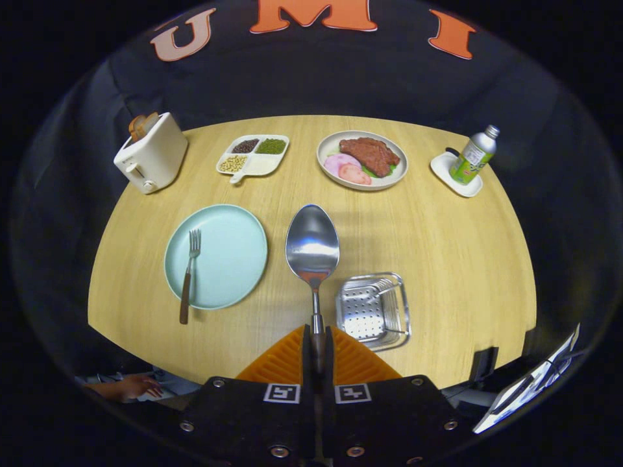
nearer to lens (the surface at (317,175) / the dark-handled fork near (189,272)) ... the dark-handled fork near (189,272)
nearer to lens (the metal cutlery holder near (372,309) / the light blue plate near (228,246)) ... the metal cutlery holder
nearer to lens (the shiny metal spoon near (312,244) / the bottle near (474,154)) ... the shiny metal spoon
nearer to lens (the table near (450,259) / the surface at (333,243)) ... the surface at (333,243)
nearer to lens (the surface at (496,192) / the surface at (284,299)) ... the surface at (284,299)
